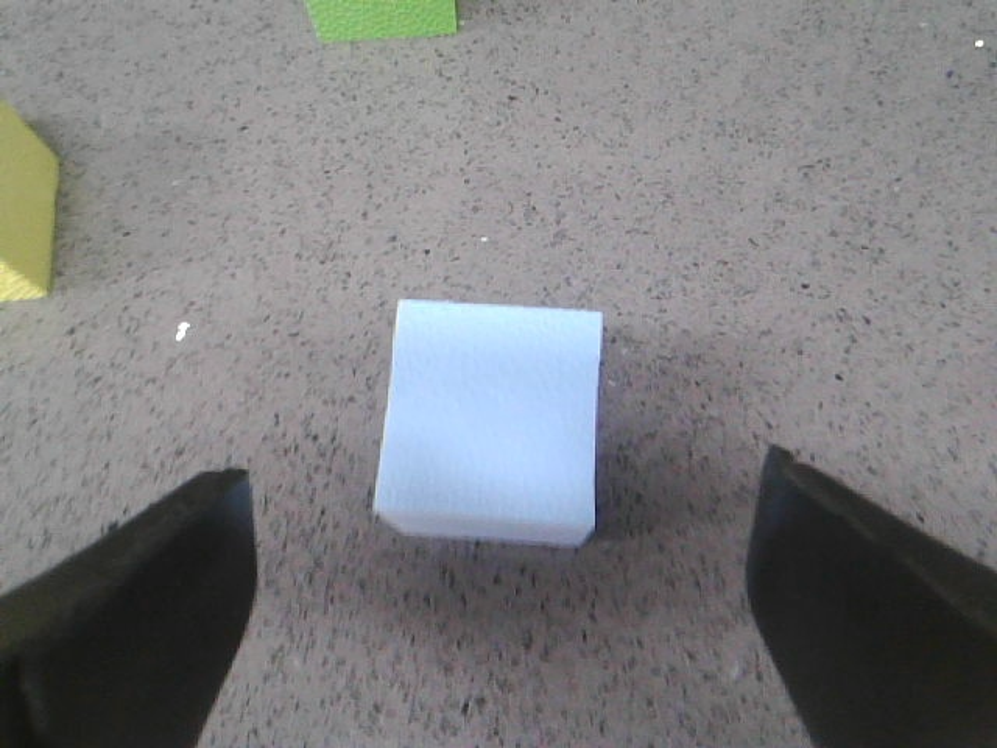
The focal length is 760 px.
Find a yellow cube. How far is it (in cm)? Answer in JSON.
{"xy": [28, 167], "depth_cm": 29.2}
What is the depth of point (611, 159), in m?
0.311
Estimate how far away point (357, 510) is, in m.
0.263
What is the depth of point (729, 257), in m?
0.293
